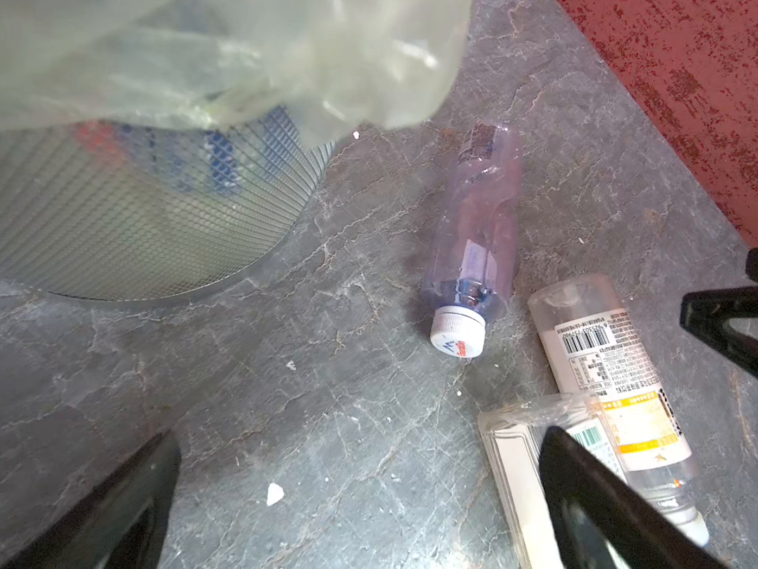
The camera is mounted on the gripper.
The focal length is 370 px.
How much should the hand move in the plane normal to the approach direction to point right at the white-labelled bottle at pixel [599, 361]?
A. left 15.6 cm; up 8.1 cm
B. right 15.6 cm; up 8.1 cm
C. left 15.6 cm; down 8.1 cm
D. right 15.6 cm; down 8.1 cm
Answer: D.
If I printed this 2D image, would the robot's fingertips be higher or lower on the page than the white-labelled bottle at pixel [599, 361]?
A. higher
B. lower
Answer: B.
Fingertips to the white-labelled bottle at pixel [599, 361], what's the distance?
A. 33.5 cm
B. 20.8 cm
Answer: B.
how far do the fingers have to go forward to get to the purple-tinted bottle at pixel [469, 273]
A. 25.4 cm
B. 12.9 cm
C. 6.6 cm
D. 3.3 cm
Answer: B.
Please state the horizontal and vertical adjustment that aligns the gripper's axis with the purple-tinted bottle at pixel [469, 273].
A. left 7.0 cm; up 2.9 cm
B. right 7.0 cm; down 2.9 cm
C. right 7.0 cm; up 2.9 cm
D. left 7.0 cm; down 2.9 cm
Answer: B.
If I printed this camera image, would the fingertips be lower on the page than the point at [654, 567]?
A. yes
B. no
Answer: B.
